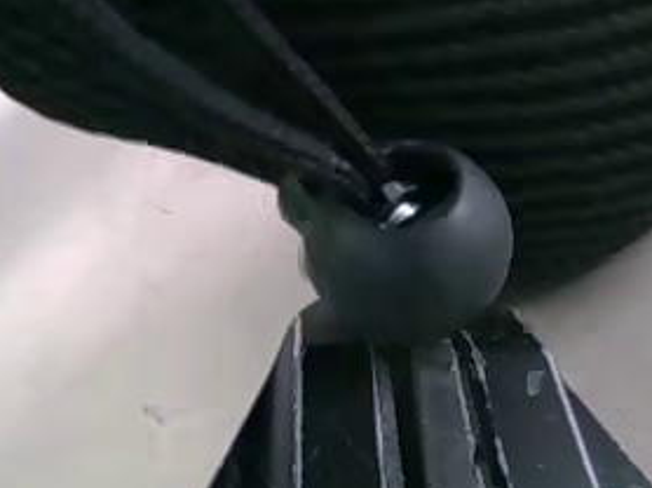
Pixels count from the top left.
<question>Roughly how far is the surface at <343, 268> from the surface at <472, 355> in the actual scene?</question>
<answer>They're about 1.3 centimetres apart.</answer>
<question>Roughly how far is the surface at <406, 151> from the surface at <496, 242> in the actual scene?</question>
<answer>They're about 1.1 centimetres apart.</answer>
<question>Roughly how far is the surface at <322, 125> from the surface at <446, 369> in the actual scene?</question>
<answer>They're about 2.2 centimetres apart.</answer>
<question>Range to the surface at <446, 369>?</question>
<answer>Roughly 7.6 centimetres.</answer>
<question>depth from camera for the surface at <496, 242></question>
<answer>Close to 7.7 centimetres.</answer>
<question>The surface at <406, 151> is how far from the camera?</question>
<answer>Estimated at 7.8 centimetres.</answer>
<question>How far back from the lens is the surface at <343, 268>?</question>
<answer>The camera is 7.7 centimetres from the surface at <343, 268>.</answer>
